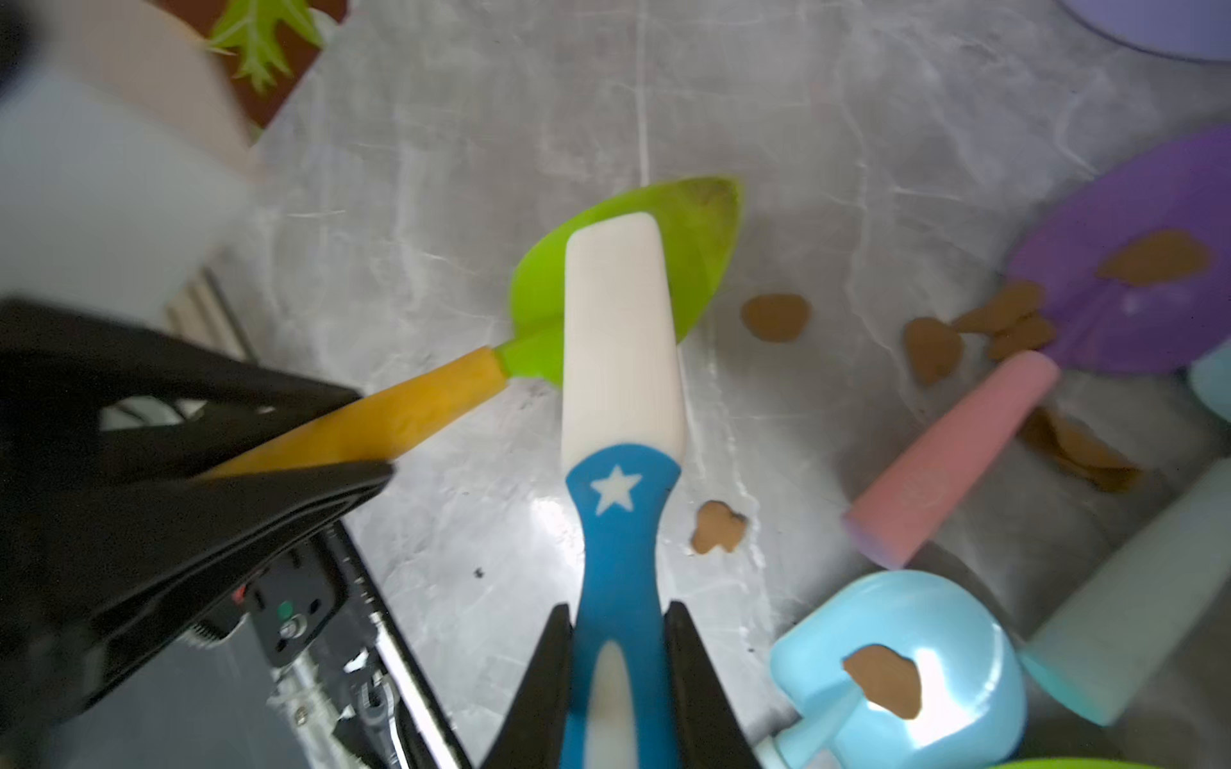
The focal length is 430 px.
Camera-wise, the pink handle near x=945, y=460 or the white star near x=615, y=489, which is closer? Should be the white star.
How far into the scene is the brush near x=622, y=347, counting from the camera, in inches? The depth is 4.9 inches.
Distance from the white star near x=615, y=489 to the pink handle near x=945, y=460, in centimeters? I get 14.4 centimeters.
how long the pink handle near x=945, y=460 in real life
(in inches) I'd guess 4.1 inches.
